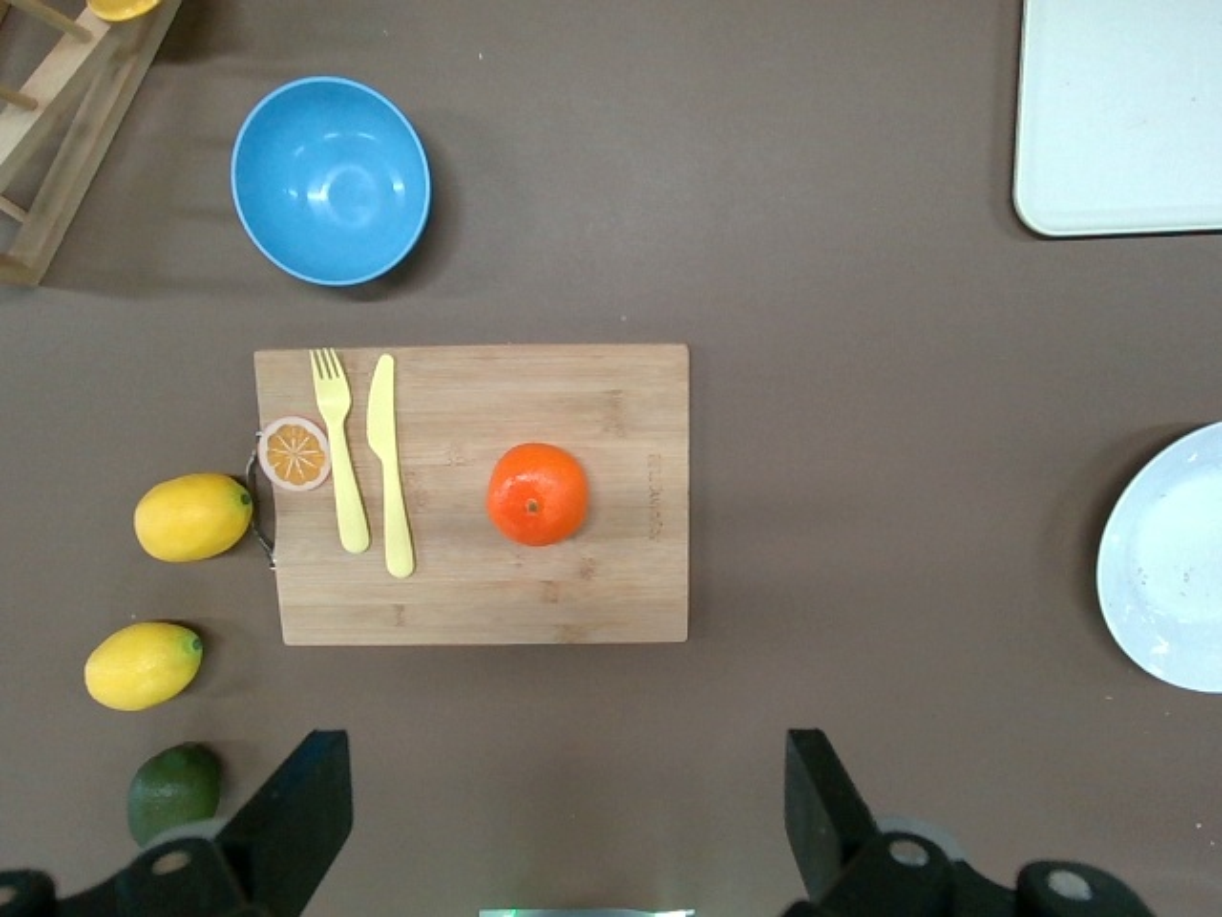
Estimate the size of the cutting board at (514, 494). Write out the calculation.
Physical size: about 32.2 cm
Edge pixels: (273, 496), (688, 493)
Size in pixels = sqrt((688 - 273)^2 + (496 - 493)^2) = 415 px
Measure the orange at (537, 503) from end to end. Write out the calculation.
Physical size: about 7.3 cm
Edge pixels: (537, 444), (537, 545)
Size in pixels = 545 - 444 = 101 px
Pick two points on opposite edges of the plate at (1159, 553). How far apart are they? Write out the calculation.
Physical size: about 18.4 cm
Edge pixels: (1158, 455), (1158, 677)
Size in pixels = 677 - 455 = 222 px
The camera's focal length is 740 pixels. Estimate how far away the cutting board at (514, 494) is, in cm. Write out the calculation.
Depth = focal length * physical size / size in pixels = 740 * 32.2 / 415 = 57.4 cm
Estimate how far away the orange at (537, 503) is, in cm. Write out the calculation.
Depth = focal length * physical size / size in pixels = 740 * 7.3 / 101 = 53.5 cm
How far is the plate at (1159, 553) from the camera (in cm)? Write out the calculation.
Depth = focal length * physical size / size in pixels = 740 * 18.4 / 222 = 61.3 cm
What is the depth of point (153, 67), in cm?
53.2
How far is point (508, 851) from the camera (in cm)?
64.1
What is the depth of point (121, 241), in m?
0.553
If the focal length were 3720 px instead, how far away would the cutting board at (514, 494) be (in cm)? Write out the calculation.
Depth = focal length * physical size / size in pixels = 3720 * 32.2 / 415 = 288.6 cm
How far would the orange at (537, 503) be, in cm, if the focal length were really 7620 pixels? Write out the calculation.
Depth = focal length * physical size / size in pixels = 7620 * 7.3 / 101 = 550.8 cm
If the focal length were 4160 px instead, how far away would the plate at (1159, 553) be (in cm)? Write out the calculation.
Depth = focal length * physical size / size in pixels = 4160 * 18.4 / 222 = 344.8 cm
